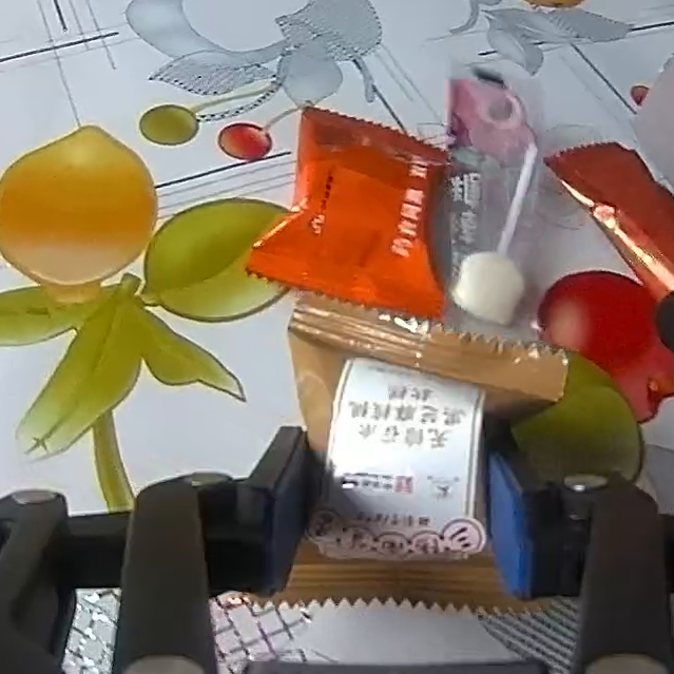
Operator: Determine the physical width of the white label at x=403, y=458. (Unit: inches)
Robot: 1.1in.
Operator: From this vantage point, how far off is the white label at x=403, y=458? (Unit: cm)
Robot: 14.2cm.
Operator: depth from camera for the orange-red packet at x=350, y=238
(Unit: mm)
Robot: 221mm.
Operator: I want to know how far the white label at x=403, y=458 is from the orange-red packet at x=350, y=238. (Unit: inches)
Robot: 3.6in.
